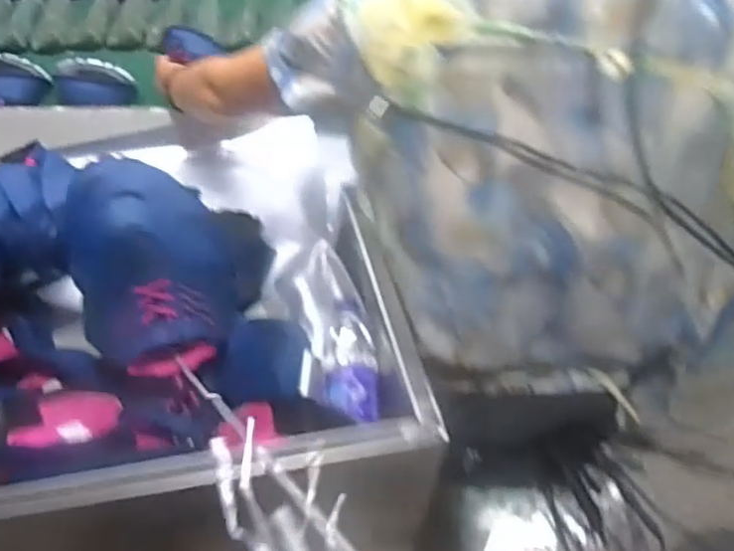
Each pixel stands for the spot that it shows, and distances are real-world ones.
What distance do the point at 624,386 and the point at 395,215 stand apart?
0.312 metres

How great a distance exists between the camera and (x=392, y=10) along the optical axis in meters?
0.604

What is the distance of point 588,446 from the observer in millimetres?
794

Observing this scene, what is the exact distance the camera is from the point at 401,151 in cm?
65.4

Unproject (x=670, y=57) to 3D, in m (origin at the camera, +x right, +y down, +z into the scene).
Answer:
(0.252, -0.181, 0.578)

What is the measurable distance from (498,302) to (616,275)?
113 mm

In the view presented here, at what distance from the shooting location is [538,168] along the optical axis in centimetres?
60.2

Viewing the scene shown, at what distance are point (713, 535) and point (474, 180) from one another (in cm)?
109.8

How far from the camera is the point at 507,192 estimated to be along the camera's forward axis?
2.019 feet

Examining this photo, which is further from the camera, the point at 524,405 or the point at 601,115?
the point at 524,405

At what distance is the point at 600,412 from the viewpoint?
767 millimetres

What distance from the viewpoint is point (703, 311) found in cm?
74.2

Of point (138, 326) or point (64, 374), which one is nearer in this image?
point (138, 326)

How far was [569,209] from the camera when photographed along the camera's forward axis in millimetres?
619

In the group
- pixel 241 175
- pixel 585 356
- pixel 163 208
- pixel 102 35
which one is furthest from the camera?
pixel 102 35

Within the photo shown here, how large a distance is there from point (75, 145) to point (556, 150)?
0.769m

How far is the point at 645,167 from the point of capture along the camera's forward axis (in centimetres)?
60.2

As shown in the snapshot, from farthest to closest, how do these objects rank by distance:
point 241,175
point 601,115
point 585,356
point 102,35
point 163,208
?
point 102,35
point 241,175
point 585,356
point 163,208
point 601,115

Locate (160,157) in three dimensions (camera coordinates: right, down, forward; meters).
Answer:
(-0.337, -0.192, 1.077)

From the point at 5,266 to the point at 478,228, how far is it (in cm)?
49.5

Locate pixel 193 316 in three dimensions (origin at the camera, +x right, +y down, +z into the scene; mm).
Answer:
(-170, 40, 646)

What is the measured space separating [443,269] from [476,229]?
0.178 feet
